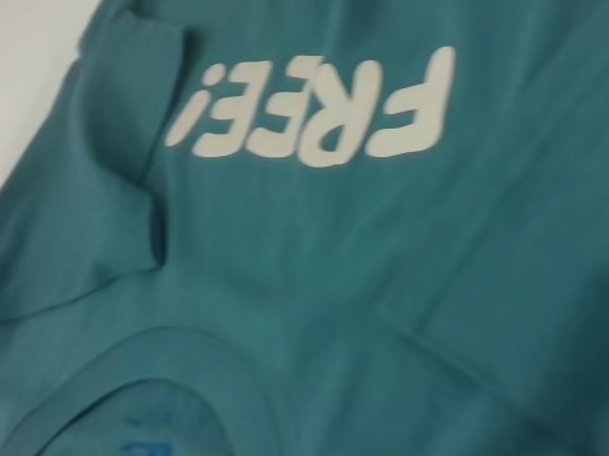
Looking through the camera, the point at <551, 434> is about 8.9 inches away.
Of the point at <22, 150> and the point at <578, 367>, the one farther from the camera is the point at <22, 150>.
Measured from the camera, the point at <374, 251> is 11.8 inches away.
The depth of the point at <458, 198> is 11.1 inches.
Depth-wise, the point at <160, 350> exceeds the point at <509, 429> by 4.8 inches.
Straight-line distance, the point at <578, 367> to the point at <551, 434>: 0.8 inches.
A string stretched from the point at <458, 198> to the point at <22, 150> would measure 13.8 inches.
